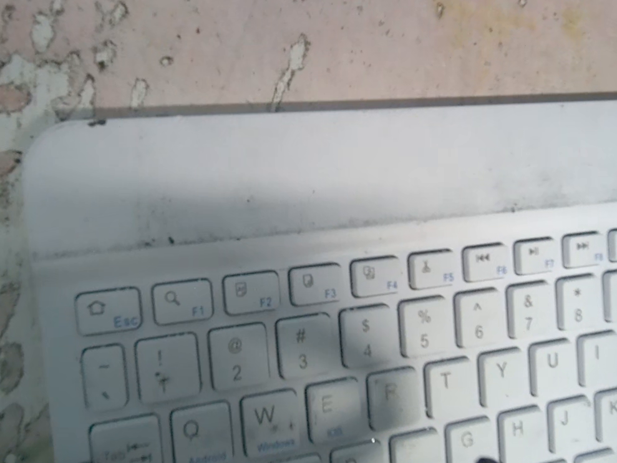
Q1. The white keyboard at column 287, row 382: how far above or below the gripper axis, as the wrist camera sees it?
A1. up 10 mm

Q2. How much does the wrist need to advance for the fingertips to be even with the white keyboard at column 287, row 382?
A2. 10 mm

